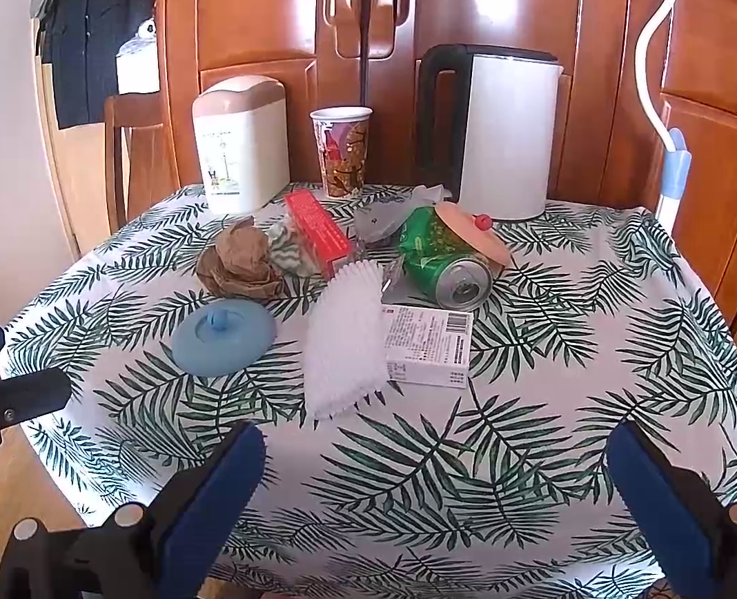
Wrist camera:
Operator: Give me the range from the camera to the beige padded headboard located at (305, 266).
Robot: not in view
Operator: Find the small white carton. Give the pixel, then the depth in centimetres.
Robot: (426, 346), 31.1 cm
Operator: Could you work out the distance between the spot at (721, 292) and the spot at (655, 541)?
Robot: 84.5 cm
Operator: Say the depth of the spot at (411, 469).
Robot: 24.9 cm
